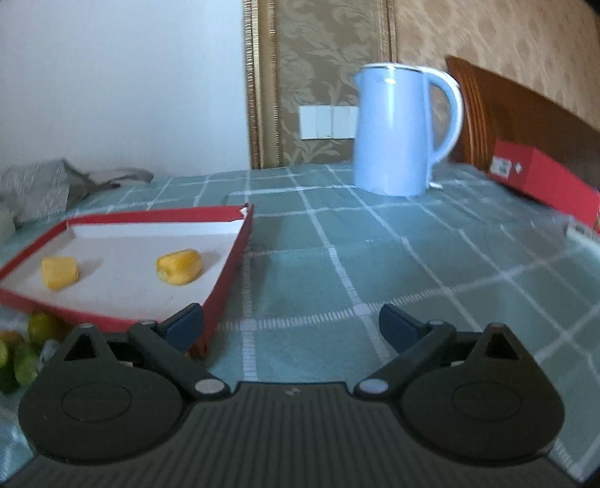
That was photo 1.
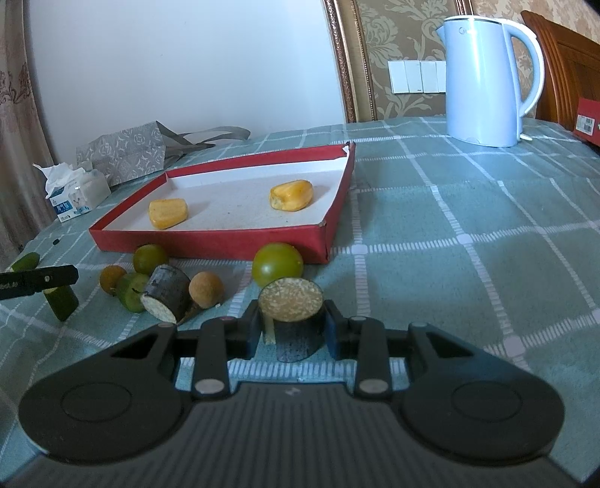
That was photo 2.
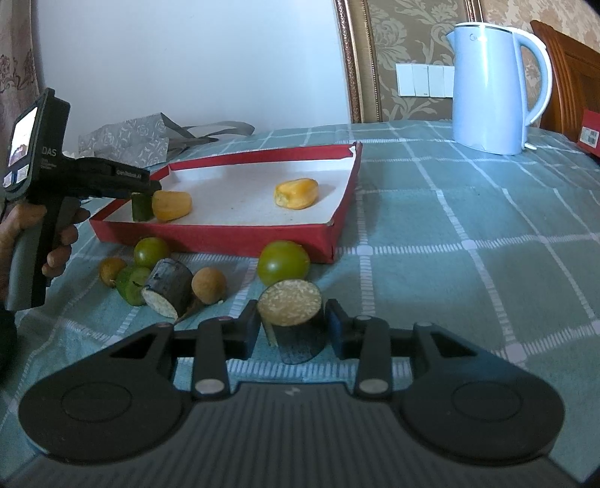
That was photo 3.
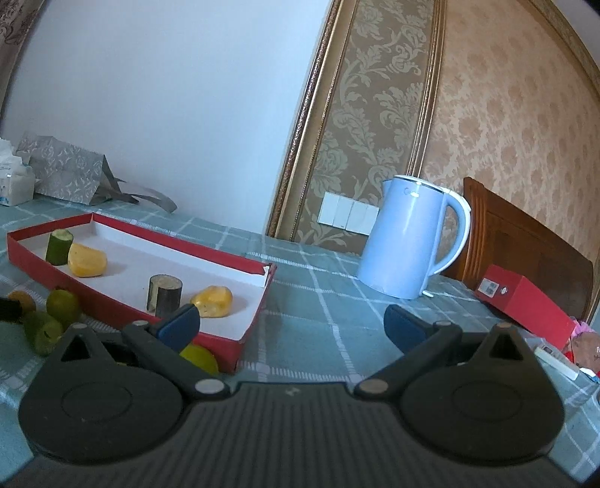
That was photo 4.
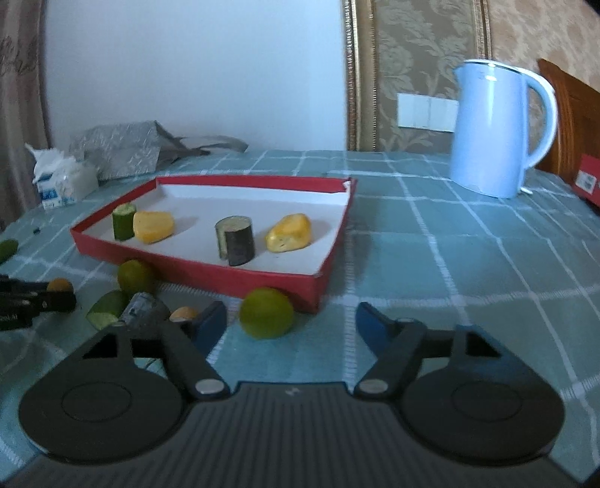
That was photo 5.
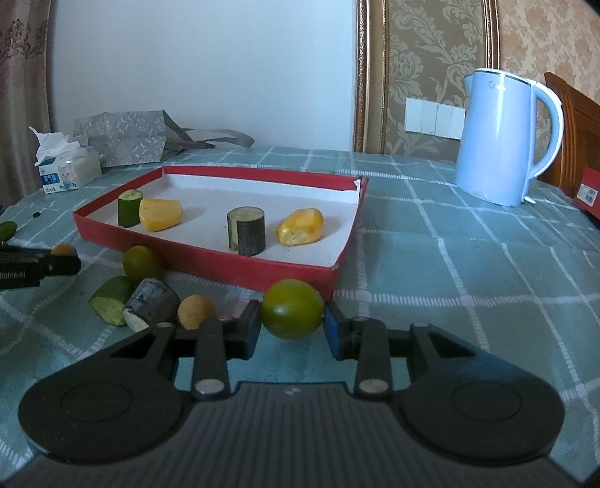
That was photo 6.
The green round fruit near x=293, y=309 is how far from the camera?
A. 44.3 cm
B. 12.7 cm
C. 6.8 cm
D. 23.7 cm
B
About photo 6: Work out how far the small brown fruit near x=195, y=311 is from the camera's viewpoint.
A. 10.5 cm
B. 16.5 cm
B
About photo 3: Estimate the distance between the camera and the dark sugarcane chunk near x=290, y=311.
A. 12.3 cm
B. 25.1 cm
A
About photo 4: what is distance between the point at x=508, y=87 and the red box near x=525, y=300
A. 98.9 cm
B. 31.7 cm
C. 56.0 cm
A
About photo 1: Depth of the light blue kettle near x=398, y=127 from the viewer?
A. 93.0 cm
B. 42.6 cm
B
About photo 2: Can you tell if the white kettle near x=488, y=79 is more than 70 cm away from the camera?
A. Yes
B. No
B
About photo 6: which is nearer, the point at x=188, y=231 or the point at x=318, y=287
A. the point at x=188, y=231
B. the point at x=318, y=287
B
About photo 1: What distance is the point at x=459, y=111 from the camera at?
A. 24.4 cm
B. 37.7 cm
B
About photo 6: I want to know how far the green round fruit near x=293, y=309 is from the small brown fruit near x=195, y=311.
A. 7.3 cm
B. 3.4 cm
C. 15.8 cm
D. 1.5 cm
A
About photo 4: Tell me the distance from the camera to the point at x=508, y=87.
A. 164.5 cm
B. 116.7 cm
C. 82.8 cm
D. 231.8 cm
C
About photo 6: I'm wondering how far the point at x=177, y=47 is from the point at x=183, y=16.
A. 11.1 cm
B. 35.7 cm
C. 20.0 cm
A
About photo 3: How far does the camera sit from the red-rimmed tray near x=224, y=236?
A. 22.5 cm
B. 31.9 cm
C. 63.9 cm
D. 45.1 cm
A
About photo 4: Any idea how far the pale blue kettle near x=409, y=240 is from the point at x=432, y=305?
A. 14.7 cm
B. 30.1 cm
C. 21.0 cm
A
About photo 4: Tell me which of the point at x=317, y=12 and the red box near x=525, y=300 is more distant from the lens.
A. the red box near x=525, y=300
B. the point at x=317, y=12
B
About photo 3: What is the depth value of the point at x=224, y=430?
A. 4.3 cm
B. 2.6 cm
A
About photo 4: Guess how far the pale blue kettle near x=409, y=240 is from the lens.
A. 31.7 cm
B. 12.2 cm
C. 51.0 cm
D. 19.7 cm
C
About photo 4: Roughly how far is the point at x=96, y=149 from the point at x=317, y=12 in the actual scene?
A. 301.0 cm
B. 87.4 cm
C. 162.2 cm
B
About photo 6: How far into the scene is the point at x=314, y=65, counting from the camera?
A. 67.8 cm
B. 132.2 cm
A
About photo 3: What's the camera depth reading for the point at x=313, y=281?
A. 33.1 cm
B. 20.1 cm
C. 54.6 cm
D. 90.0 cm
B
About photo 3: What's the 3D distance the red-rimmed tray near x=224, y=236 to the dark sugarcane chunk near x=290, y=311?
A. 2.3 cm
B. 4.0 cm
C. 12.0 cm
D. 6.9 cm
C
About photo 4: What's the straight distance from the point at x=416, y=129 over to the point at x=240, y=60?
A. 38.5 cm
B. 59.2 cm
B
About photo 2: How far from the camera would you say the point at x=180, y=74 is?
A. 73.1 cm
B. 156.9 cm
A
